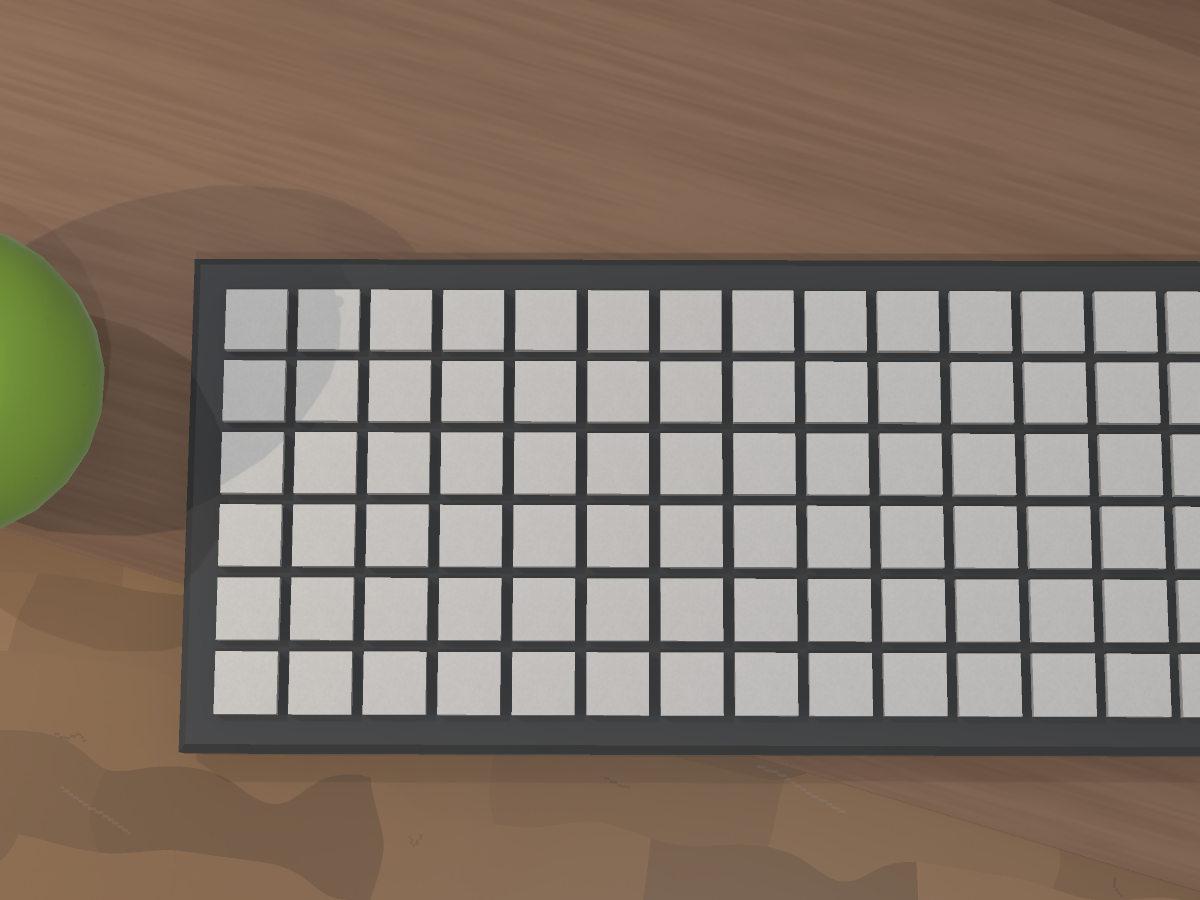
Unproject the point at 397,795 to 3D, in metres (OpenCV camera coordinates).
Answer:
(-0.053, 0.090, 0.600)

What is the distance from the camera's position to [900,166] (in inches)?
24.70

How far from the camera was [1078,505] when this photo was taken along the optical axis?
59.8 centimetres

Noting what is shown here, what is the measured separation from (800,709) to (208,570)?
0.514 feet

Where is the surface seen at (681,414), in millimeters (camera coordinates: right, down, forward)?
(21, -9, 599)

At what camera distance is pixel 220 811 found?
60.0 centimetres

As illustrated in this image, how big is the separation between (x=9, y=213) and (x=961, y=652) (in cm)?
28.1

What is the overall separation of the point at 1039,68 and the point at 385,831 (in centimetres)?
27.2

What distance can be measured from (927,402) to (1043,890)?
130mm

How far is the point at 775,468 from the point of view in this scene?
59.6cm

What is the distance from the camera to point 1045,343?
0.602 m

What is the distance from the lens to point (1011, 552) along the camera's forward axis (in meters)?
0.593

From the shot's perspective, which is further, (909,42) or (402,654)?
(909,42)

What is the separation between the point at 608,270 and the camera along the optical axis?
1.996 ft

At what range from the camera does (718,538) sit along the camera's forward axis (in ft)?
1.947

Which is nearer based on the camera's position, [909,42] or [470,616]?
[470,616]
